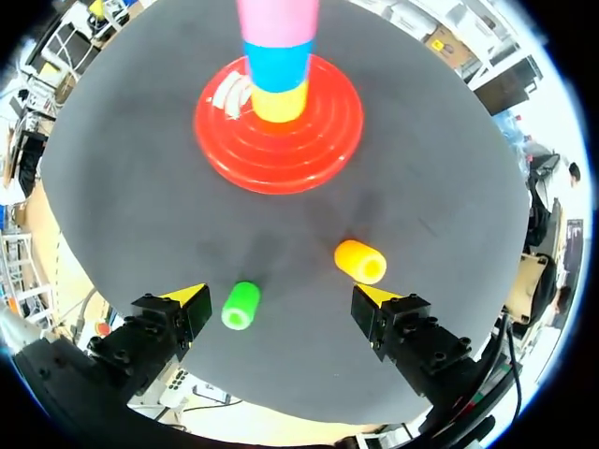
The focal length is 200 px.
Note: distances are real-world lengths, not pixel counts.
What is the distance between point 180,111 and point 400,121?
0.26 meters

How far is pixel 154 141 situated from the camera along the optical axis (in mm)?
184

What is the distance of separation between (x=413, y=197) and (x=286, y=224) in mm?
145

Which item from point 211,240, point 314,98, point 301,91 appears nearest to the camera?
point 301,91

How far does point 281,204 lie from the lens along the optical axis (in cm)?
18.8

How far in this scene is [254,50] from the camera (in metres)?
0.08

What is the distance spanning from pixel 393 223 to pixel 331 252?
7.5 cm

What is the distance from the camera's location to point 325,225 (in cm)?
18.9

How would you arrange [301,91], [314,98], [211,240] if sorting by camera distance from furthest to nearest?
[211,240], [314,98], [301,91]

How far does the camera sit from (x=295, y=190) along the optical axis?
17.8cm

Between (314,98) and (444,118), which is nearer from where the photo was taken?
(314,98)

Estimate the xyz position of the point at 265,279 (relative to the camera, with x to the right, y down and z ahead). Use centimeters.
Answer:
(-2.3, 6.0, 18.8)

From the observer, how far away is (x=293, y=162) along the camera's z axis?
165mm

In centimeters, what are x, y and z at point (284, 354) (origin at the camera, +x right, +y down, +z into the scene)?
(-0.4, 15.6, 18.9)

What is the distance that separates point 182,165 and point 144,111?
0.381 ft

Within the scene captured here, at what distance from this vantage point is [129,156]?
0.602ft

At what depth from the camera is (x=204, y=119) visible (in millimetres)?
165

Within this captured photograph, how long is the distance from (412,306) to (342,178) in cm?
14.5

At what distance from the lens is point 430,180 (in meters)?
0.19

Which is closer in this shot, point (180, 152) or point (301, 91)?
point (301, 91)

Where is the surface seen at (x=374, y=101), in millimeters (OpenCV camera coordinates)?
(103, -139, 189)

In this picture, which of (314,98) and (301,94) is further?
(314,98)

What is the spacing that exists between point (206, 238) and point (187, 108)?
0.506 feet
